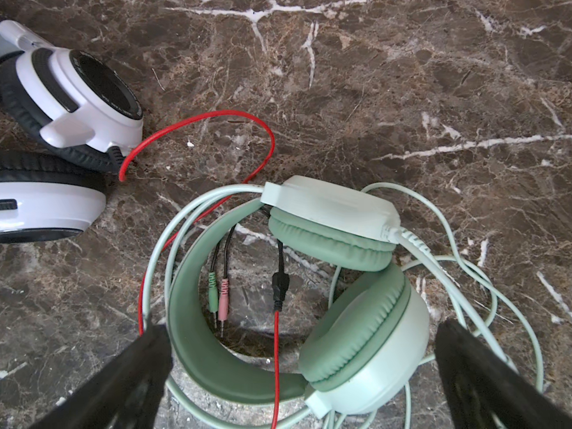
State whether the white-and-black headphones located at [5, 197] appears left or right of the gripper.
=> Left.
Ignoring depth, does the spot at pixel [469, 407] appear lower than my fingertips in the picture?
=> Yes.
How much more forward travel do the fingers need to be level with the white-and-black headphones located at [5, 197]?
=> 10.8 centimetres.
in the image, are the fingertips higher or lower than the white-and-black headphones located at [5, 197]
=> Lower.
